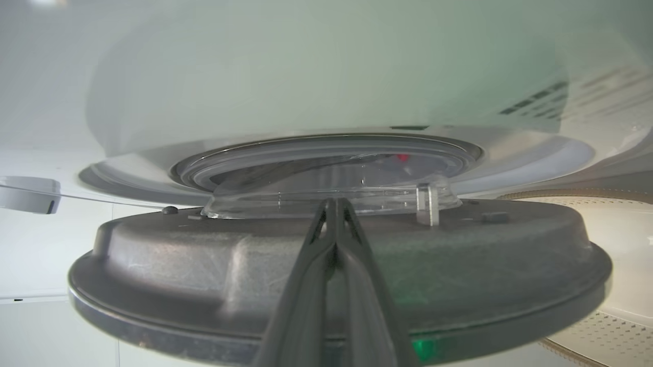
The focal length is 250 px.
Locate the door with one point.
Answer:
[203,265]

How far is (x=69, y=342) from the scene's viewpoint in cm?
67.5

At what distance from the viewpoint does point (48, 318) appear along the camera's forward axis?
2.215 feet

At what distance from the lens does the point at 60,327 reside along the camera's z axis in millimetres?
677
